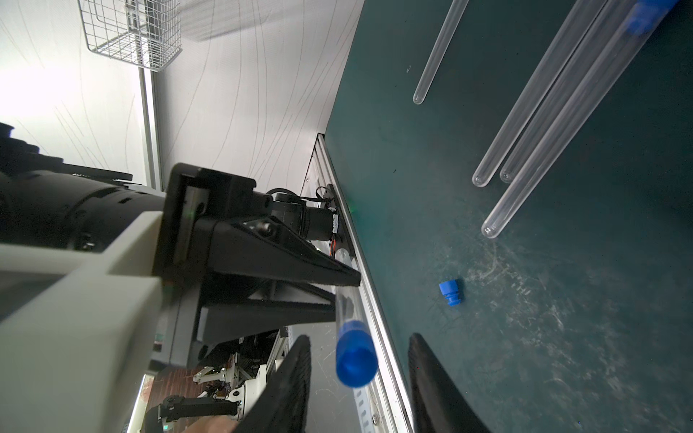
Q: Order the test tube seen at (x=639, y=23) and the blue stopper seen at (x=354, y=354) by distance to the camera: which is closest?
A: The blue stopper
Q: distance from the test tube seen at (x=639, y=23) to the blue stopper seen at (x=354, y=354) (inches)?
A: 9.0 inches
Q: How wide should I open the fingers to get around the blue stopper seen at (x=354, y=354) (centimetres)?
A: 1.4 centimetres
